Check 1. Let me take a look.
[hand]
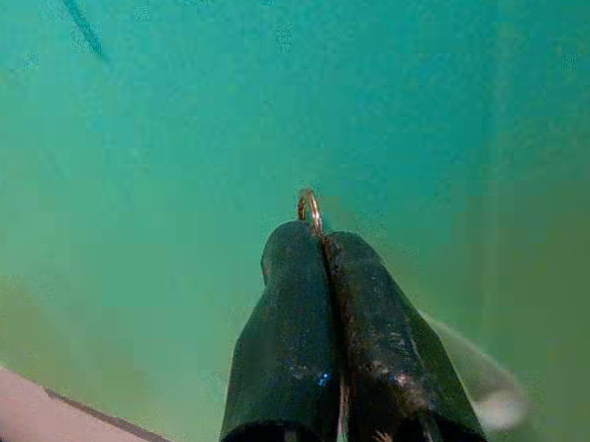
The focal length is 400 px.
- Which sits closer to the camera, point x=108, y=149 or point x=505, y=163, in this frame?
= point x=505, y=163
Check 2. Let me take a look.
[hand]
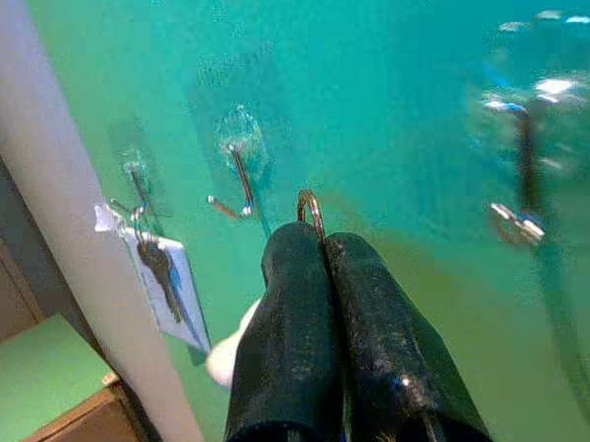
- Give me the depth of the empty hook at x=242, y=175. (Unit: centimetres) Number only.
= 14.9
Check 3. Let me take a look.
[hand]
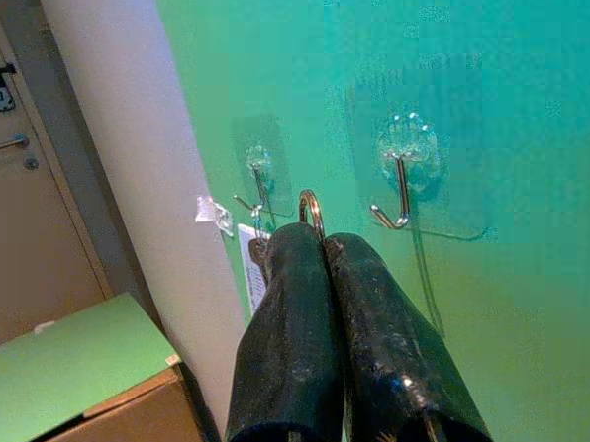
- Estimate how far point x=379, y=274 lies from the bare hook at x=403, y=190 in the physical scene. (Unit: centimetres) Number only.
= 7.5
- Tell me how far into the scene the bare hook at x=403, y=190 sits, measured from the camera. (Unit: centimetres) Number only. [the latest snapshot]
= 14.5
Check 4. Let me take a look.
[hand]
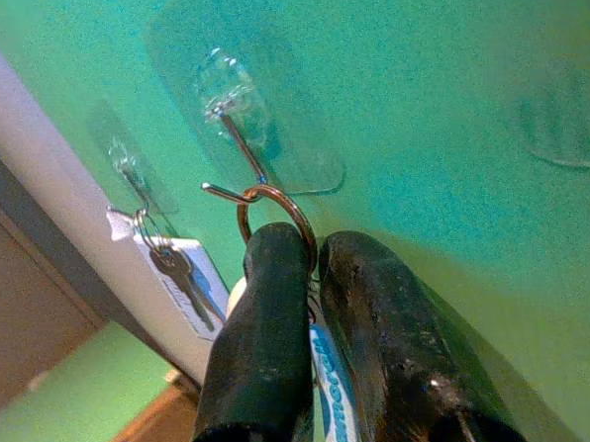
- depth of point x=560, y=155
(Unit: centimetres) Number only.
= 6.1
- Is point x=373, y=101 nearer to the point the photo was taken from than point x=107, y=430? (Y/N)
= Y
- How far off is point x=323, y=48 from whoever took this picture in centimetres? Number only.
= 7.7
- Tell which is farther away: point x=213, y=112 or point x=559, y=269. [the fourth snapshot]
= point x=213, y=112
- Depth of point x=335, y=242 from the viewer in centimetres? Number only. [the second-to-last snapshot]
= 9.7
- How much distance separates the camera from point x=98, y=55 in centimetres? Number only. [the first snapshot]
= 14.6
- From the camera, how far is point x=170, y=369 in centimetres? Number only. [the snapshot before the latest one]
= 76.5
